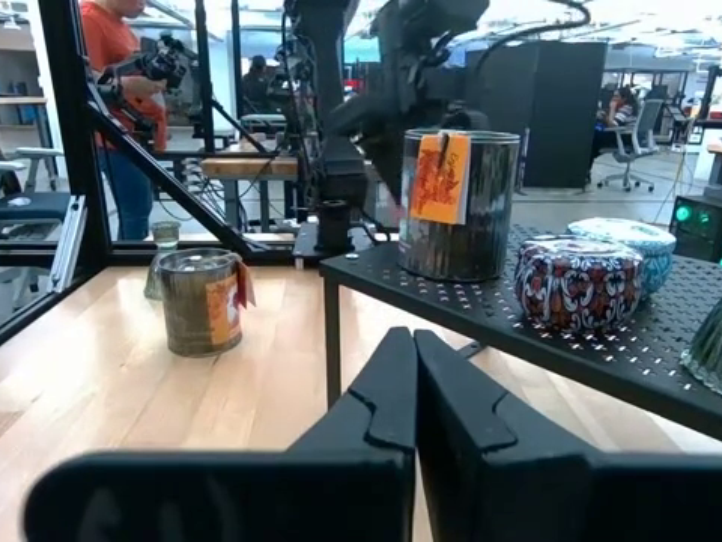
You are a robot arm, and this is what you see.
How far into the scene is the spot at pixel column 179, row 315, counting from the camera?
Somewhere near 19.4 inches.

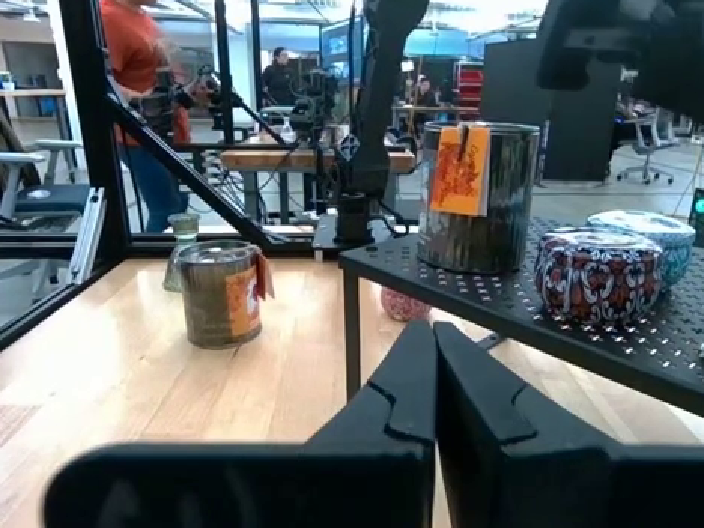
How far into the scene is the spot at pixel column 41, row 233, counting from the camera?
Somewhere near 30.2 inches.

